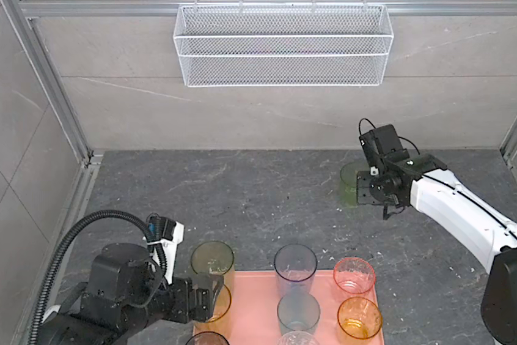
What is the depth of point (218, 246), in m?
0.856
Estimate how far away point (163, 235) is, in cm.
61.4
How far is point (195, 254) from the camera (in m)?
0.866
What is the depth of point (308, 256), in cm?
86.3
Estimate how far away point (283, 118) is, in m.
1.189
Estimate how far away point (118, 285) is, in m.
0.512
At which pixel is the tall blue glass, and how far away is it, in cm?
(296, 263), 88.0 cm
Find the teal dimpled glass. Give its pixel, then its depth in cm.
(298, 312), 89.7 cm
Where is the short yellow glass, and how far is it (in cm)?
(359, 320), 90.8 cm
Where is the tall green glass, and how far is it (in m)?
(217, 257), 0.884 m
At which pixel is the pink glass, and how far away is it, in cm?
(355, 277), 95.7 cm
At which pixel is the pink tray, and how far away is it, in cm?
(326, 342), 91.0 cm
